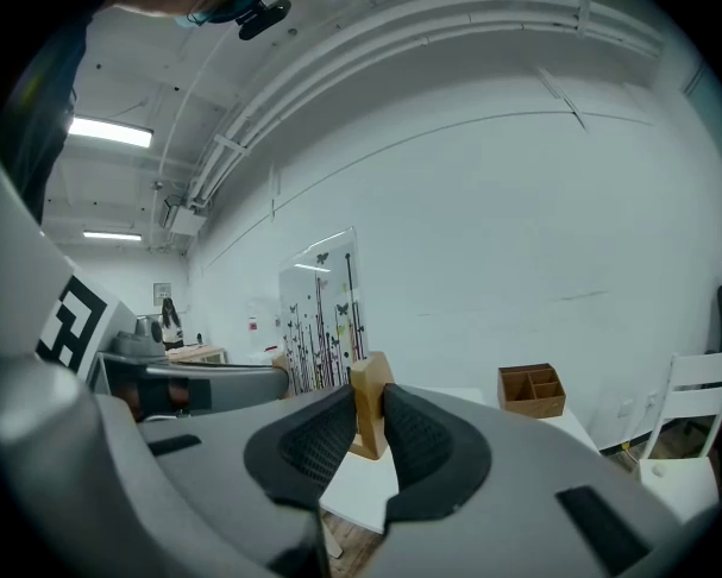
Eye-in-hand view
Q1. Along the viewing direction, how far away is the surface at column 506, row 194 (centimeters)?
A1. 68.6

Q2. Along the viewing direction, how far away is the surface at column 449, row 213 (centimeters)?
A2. 84.2

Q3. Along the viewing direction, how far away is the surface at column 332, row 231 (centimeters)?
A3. 123.1

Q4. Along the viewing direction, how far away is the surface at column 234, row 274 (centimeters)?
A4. 206.1

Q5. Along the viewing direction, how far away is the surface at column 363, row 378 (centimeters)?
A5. 9.9

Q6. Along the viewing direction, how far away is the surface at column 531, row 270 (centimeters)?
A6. 64.0

